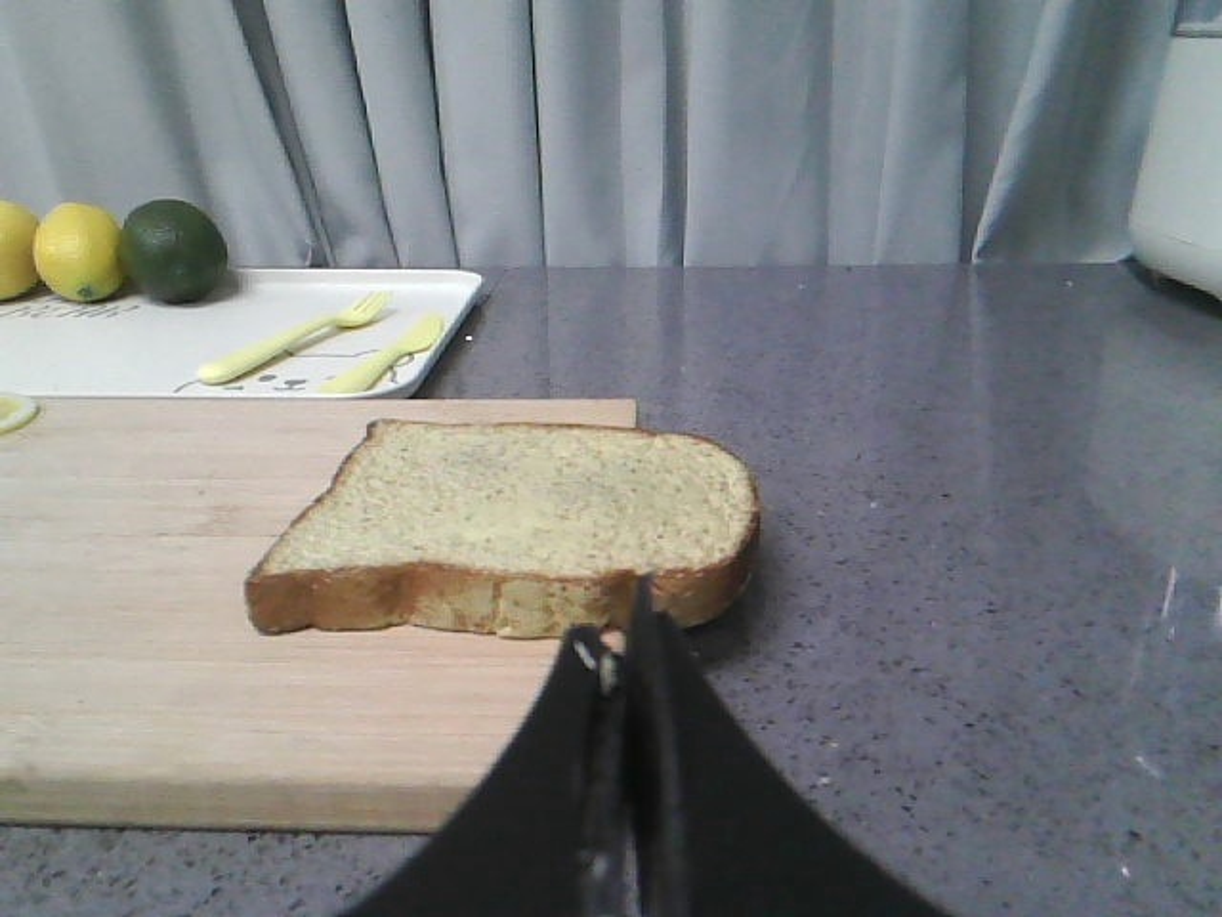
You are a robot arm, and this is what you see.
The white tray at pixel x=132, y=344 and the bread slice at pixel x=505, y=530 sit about 0.389 m from each other.
